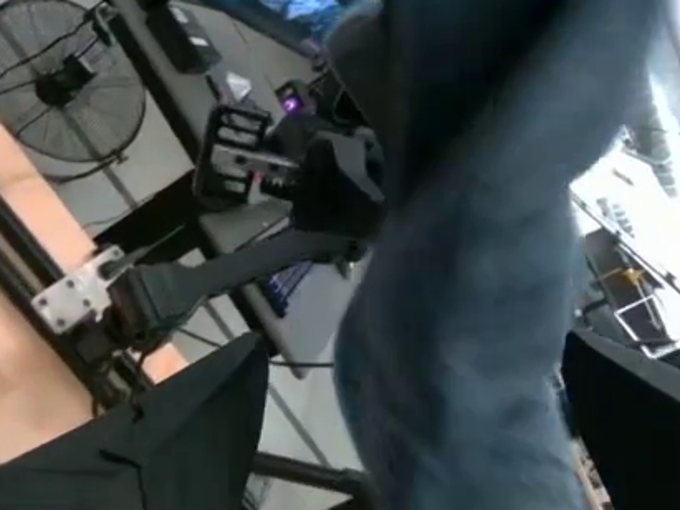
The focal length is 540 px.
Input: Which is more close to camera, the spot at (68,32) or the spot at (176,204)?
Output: the spot at (176,204)
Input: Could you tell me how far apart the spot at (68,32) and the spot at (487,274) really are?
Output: ~200.9 cm
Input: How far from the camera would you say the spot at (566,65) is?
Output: ~10.0 cm
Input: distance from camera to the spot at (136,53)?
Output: ~97.9 cm
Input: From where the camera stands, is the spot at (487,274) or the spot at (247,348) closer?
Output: the spot at (247,348)
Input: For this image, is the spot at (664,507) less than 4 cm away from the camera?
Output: no
